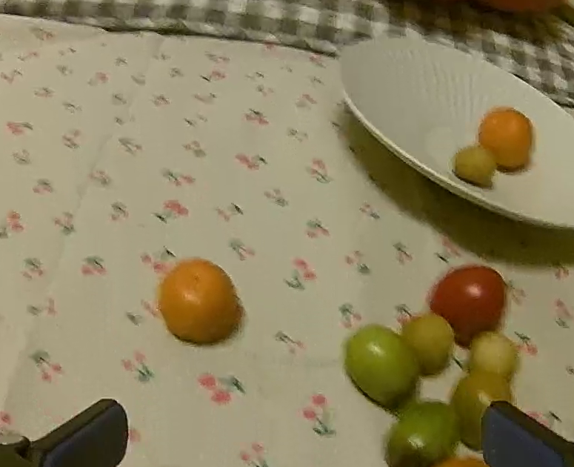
1. Any idea how far the glossy red tomato seen at (x=467, y=292) is from the large green fruit seen at (x=381, y=365)? Tell me briefly.
About 0.061 meters.
2. Is the lone orange seen at (x=198, y=300) in excess of 0.44 meters from the lens?
No.
3. Tell me the distance between the white ribbed plate seen at (x=406, y=95) and the lone orange seen at (x=198, y=300). Tell me briefly.
~0.244 meters
4. depth from camera for the glossy red tomato seen at (x=467, y=292)
Tell me briefly.
0.247 meters.
5. Where along the depth axis is the white ribbed plate seen at (x=406, y=95), counting from the camera? Answer in a sentence.
I'd say 0.392 meters.
6. What depth would a depth sensor at the camera report for the large green fruit seen at (x=381, y=365)? Tell me briefly.
About 0.217 meters.
7. Judging from the image, how far is the spot at (x=24, y=402) from the cherry-print tablecloth seen at (x=29, y=222)? Tell me briefly.
Approximately 0.106 meters.
